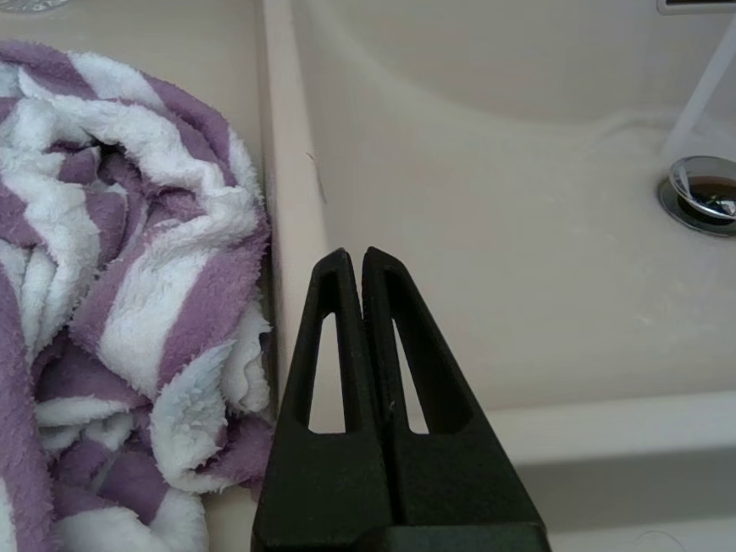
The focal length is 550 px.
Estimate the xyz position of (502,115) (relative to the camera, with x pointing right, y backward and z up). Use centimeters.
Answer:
(10.1, -43.7, 12.3)

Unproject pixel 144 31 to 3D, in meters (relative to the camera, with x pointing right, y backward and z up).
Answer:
(-0.163, -0.388, 0.178)

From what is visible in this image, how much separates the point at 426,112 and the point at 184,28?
189mm

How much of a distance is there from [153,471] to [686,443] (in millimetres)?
149

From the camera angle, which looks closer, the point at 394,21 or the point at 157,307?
the point at 157,307

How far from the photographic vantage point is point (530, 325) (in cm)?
32.2

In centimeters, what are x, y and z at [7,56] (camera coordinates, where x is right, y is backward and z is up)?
(-16.5, -23.7, 10.1)

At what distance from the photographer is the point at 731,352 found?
0.33 m

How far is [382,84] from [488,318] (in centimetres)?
19.1

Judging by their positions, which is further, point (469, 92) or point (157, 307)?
point (469, 92)

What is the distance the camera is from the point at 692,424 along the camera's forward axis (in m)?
0.15

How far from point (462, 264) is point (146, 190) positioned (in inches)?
7.73

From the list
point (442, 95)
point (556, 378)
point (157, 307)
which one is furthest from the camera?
point (442, 95)

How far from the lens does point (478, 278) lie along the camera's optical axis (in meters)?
0.34

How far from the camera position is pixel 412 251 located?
0.34m

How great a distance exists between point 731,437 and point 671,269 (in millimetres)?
236

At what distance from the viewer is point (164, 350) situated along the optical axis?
0.506ft

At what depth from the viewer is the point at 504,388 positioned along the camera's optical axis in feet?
0.97

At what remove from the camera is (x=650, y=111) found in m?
0.45

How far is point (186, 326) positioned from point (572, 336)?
0.772 feet

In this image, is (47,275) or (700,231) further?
(700,231)

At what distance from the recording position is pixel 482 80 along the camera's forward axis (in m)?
0.42

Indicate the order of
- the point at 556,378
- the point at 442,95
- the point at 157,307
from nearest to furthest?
1. the point at 157,307
2. the point at 556,378
3. the point at 442,95
